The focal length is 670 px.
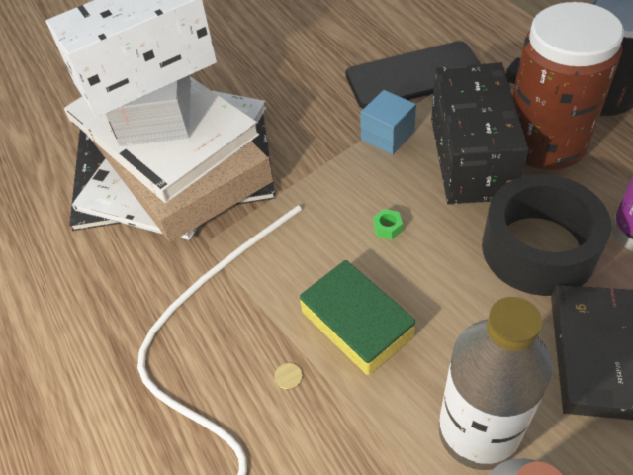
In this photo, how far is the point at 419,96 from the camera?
0.785 m

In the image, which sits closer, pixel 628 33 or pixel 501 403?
pixel 501 403

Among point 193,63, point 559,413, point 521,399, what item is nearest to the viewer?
point 521,399

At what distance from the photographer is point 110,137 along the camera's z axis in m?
0.677

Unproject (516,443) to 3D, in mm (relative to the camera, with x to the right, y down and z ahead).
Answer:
(147, 151, 498)

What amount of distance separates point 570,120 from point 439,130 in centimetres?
12.7

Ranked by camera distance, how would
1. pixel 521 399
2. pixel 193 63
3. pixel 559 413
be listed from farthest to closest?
pixel 193 63, pixel 559 413, pixel 521 399

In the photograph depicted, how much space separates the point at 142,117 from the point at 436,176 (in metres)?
0.308

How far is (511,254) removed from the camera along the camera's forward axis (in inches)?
23.34

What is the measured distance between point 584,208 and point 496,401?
10.52 inches

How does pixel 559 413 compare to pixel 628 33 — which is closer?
pixel 559 413

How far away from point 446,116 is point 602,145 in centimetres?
18.6

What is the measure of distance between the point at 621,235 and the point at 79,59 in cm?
51.7

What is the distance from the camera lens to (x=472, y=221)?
67.3 cm

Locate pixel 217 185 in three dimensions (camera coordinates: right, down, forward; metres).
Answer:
(-0.097, -0.051, 0.650)

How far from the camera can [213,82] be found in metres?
0.833

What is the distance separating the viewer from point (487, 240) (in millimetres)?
627

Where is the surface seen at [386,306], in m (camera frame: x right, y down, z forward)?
(0.061, 0.060, 0.588)

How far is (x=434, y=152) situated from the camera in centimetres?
73.3

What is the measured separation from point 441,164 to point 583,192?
145mm

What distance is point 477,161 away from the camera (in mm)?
638

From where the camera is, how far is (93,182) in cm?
71.6

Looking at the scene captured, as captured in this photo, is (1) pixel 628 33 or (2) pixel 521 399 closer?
(2) pixel 521 399
